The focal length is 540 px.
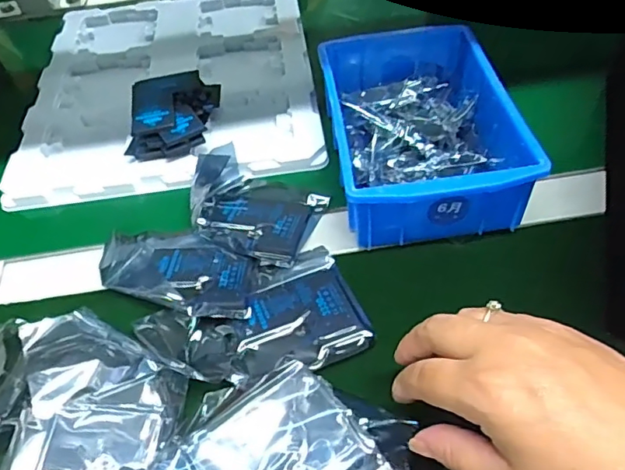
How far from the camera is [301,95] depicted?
514 millimetres

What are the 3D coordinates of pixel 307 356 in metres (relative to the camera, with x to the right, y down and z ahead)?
(-0.003, 0.076, 0.336)

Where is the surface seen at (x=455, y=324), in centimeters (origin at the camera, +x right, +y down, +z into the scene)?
(6.5, 4.1, 24.6)

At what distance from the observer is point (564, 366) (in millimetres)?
211

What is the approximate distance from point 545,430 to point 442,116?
28.7 centimetres

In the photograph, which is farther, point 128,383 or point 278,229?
point 278,229

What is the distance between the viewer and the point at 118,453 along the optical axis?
298 millimetres

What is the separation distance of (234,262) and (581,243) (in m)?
0.250

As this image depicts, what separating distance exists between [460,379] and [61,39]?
23.75 inches

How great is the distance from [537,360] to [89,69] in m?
0.552

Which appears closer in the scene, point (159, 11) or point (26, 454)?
point (26, 454)

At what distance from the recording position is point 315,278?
1.238 feet

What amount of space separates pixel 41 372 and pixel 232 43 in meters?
0.403

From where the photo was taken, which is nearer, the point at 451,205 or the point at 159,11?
the point at 451,205

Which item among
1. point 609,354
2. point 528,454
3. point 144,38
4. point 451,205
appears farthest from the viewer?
point 144,38

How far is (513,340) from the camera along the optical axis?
0.735 feet

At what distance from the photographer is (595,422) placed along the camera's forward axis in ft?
0.651

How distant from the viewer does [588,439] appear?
0.644 ft

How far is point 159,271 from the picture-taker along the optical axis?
1.269 feet

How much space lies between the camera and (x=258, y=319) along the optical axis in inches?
13.96

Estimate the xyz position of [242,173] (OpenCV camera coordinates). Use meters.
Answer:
(-0.060, -0.052, 0.455)

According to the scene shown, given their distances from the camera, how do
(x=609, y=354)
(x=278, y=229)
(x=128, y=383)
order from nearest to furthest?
(x=609, y=354) → (x=128, y=383) → (x=278, y=229)

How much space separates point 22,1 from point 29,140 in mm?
292
